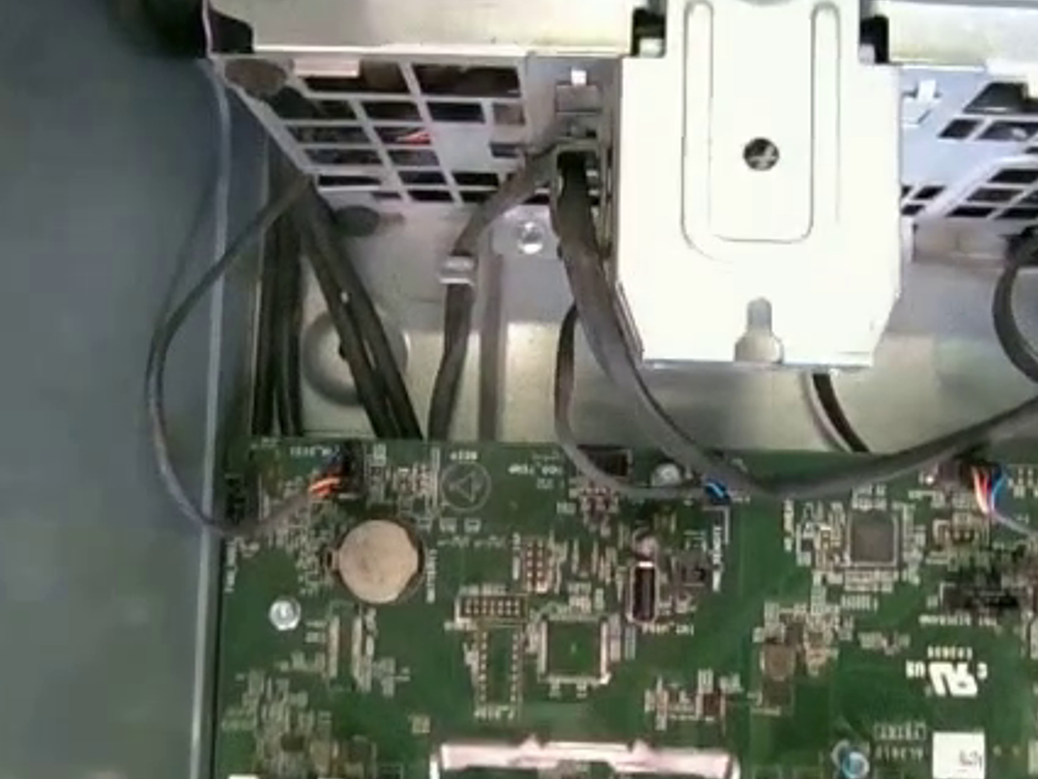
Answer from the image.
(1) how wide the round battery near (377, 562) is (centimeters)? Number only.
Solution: 2.1
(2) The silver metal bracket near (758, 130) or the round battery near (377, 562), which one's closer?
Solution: silver metal bracket
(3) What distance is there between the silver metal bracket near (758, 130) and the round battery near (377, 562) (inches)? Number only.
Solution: 5.3
